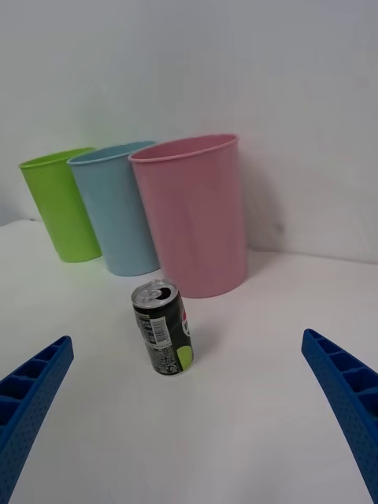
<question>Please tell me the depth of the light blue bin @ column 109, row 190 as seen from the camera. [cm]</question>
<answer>around 50.9 centimetres</answer>
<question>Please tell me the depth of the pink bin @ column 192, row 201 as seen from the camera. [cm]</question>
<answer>around 41.4 centimetres</answer>
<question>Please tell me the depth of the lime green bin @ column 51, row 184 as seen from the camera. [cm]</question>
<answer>around 60.5 centimetres</answer>
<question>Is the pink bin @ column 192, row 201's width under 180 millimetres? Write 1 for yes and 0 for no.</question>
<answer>1</answer>
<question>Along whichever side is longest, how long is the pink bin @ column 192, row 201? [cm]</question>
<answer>around 26.4 centimetres</answer>
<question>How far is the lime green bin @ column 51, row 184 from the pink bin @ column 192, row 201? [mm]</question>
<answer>around 339 millimetres</answer>
